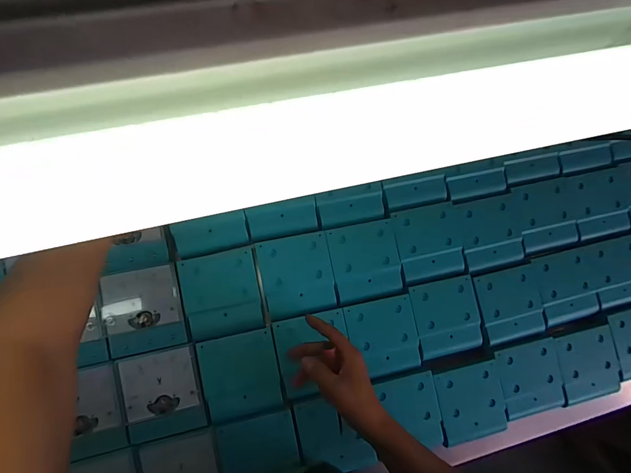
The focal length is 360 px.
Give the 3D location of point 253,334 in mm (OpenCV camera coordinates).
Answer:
(-84, 136, 486)

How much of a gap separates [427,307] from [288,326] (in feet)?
0.68

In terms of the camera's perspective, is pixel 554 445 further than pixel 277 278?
Yes

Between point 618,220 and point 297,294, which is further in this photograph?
point 618,220

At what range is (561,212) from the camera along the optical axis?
0.57 meters

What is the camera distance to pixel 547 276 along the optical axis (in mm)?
547

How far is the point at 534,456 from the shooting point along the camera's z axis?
4.198 feet

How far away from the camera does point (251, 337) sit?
0.49 m

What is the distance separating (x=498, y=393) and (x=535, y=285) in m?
0.17

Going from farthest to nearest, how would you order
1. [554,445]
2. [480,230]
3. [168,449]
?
1. [554,445]
2. [480,230]
3. [168,449]

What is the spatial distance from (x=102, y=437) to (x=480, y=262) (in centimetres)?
57.5

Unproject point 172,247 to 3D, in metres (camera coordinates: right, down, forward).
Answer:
(-0.198, 0.016, 0.500)

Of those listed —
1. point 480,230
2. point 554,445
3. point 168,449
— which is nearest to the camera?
point 168,449

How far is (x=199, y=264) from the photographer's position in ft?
1.60

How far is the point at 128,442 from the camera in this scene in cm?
45.6

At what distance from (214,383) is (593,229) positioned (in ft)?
2.05

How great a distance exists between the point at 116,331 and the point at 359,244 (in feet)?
1.15

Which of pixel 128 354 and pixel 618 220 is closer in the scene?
pixel 128 354

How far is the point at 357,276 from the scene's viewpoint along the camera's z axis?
51.4 centimetres

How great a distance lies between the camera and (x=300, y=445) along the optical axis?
1.553 feet

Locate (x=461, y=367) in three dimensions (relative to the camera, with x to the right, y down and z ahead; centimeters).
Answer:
(21.7, 19.5, 51.1)

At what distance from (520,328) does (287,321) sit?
13.96 inches

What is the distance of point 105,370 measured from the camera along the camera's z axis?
1.522ft
